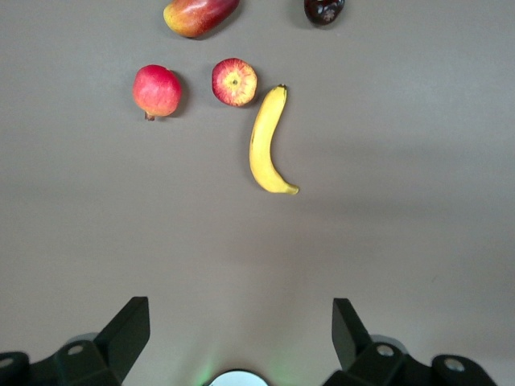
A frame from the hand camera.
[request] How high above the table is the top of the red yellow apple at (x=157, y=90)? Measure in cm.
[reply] 7 cm
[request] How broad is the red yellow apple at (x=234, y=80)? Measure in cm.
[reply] 7 cm
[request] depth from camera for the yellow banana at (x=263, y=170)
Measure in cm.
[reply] 54 cm
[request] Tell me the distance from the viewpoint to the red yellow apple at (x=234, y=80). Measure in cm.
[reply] 48 cm
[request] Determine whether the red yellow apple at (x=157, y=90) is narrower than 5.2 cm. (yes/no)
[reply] no
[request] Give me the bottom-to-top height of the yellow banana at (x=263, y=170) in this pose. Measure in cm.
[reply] 4 cm
